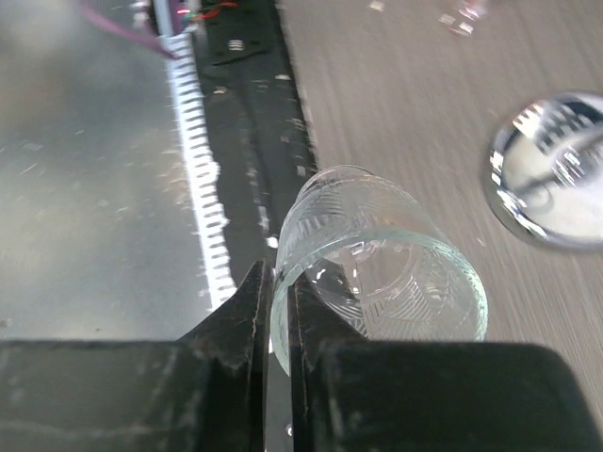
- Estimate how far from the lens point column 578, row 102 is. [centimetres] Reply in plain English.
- The distance from the camera to point column 578, row 102 is 36.9cm.
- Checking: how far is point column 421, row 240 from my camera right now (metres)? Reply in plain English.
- Relative to the camera, point column 421, row 240 sits at a depth of 0.128m.
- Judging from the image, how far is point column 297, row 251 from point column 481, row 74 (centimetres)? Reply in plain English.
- The distance of point column 297, row 251 from point column 481, row 74 is about 36.1cm.
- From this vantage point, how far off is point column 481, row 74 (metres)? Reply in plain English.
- In camera coordinates, point column 481, row 74 has a depth of 0.405m.
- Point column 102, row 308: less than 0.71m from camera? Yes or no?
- yes
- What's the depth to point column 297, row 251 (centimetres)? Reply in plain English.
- The depth of point column 297, row 251 is 13.5cm.
